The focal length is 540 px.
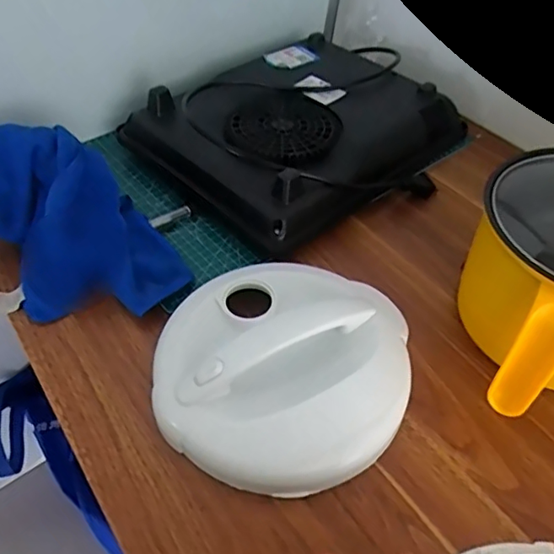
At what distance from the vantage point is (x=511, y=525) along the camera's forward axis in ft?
1.196

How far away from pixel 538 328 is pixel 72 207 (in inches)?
15.82

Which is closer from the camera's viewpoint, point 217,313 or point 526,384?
point 526,384

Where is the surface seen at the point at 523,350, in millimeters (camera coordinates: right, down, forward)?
(168, 50, 366)

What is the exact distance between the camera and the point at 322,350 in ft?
1.401

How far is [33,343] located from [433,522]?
0.350 metres

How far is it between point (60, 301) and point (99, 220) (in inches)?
3.26

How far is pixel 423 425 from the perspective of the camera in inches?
16.38

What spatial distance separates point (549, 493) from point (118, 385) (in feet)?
1.090

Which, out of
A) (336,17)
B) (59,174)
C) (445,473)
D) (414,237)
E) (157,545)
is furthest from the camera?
(336,17)

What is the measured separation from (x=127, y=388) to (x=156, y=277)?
11.0 cm

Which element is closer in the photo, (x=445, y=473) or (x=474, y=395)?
(x=445, y=473)

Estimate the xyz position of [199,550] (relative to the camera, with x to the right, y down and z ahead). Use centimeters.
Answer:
(-5.1, 17.9, 35.2)

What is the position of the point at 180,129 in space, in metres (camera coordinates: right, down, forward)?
(-0.114, -0.173, 0.627)

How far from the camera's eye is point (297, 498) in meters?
0.375

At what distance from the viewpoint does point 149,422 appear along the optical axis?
1.336ft

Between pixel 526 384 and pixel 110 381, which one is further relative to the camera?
pixel 110 381

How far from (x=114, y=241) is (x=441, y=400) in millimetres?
321

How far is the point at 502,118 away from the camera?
2.389 ft

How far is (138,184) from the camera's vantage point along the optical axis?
1.992 ft

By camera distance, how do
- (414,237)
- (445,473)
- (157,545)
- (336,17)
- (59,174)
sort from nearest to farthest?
(157,545), (445,473), (59,174), (414,237), (336,17)

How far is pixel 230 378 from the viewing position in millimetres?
390

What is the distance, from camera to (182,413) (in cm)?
38.9
